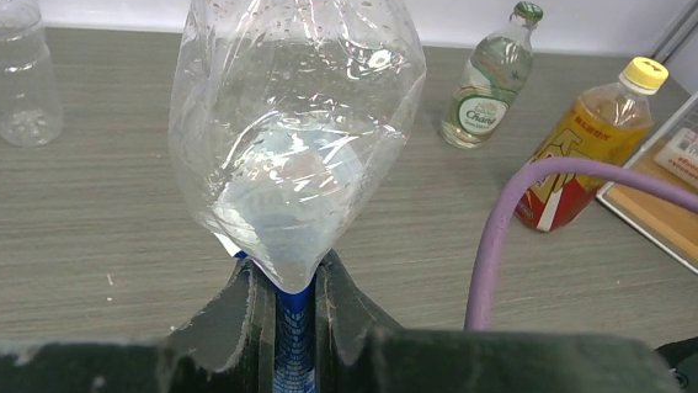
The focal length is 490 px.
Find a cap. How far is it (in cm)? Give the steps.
Position in the image: (644, 72)
Edges: (628, 65), (661, 83)
Size in pixels = sqrt((661 - 628)^2 + (83 - 65)^2) = 38 px
Actual size: about 2.9 cm
Distance = focal length * actual size / size in pixels = 490 * 2.9 / 38 = 37.4 cm
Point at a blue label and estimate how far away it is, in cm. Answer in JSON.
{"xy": [294, 345], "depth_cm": 11.9}
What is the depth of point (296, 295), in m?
0.11
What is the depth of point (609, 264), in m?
0.49
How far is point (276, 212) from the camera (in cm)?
9.9
